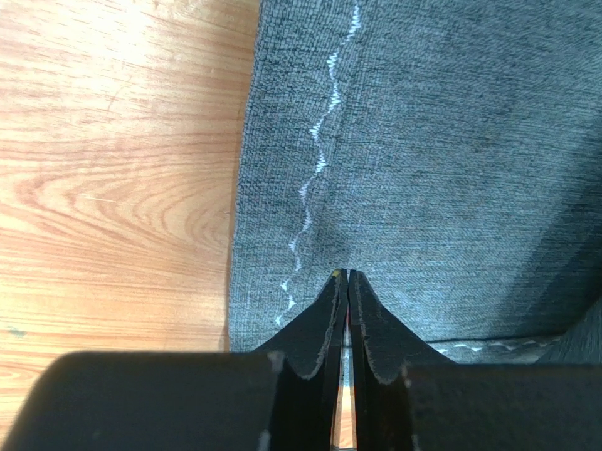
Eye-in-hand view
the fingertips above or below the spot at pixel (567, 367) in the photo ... above
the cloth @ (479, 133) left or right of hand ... right
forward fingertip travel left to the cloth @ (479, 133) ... 3 cm
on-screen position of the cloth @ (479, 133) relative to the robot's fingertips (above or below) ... above
